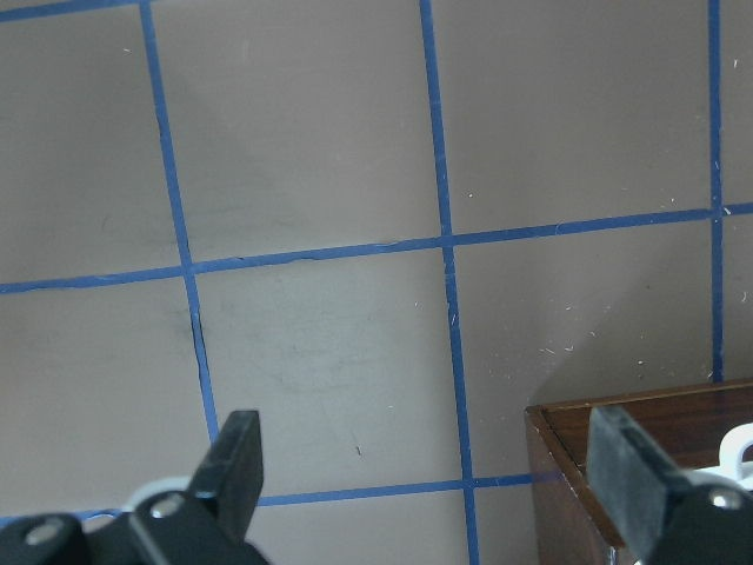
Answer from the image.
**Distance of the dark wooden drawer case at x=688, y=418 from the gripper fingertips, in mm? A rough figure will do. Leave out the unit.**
376

